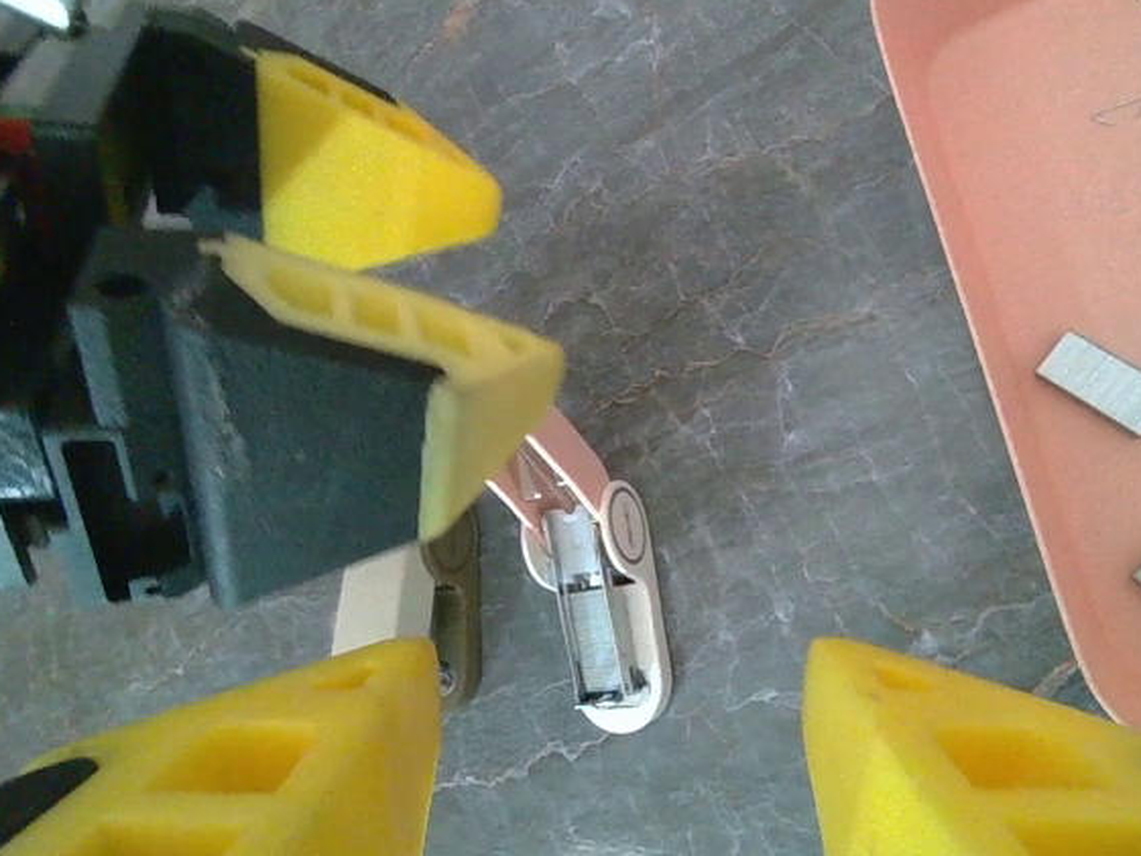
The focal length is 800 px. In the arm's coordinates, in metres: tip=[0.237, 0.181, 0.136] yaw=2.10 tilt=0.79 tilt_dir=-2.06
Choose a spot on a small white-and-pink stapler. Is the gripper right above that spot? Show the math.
Small white-and-pink stapler: pixel (617, 613)
Spot straight below the gripper: (853, 600)
Error right in the image ~ -0.058 m
Error up in the image ~ -0.004 m
Image right, in the arm's axes = (cos(yaw), sin(yaw)) = (cos(2.10), sin(2.10)) = (-0.505, 0.863)
Image up, in the arm's axes = (-sin(yaw), cos(yaw)) = (-0.863, -0.505)
Move = error right * image right + error up * image up = -0.058 * (-0.505, 0.863) + (-0.004) * (-0.863, -0.505) = (0.033, -0.048) m
New position = tip + move = (0.237, 0.181) + (0.033, -0.048) = (0.270, 0.133) m
Length of the move = sqrt(0.033**2 + (-0.048)**2) = 0.058 m
Lined up (within 0.02 m)? 0.058 >= 0.02, so no
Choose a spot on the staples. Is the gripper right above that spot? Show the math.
Staples: pixel (1105, 385)
Spot straight below the gripper: (853, 600)
Error right in the image ~ 0.060 m
Error up in the image ~ 0.049 m
Image right, in the arm's axes = (cos(yaw), sin(yaw)) = (cos(2.10), sin(2.10)) = (-0.505, 0.863)
Image up, in the arm's axes = (-sin(yaw), cos(yaw)) = (-0.863, -0.505)
Move = error right * image right + error up * image up = 0.060 * (-0.505, 0.863) + 0.049 * (-0.863, -0.505) = (-0.073, 0.027) m
New position = tip + move = (0.237, 0.181) + (-0.073, 0.027) = (0.164, 0.208) m
Length of the move = sqrt((-0.073)**2 + 0.027**2) = 0.078 m
Lined up (within 0.02 m)? 0.078 >= 0.02, so no
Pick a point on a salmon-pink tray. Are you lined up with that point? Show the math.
Salmon-pink tray: pixel (979, 202)
Spot straight below the gripper: (853, 600)
Error right in the image ~ 0.038 m
Error up in the image ~ 0.098 m
Image right, in the arm's axes = (cos(yaw), sin(yaw)) = (cos(2.10), sin(2.10)) = (-0.505, 0.863)
Image up, in the arm's axes = (-sin(yaw), cos(yaw)) = (-0.863, -0.505)
Move = error right * image right + error up * image up = 0.038 * (-0.505, 0.863) + 0.098 * (-0.863, -0.505) = (-0.104, -0.017) m
New position = tip + move = (0.237, 0.181) + (-0.104, -0.017) = (0.133, 0.164) m
Length of the move = sqrt((-0.104)**2 + (-0.017)**2) = 0.105 m
Lined up (within 0.02 m)? 0.105 >= 0.02, so no
